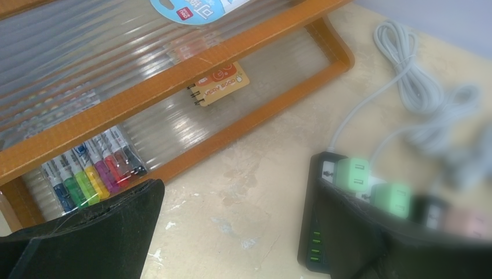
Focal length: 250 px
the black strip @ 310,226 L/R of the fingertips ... right
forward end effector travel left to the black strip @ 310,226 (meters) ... 0.058
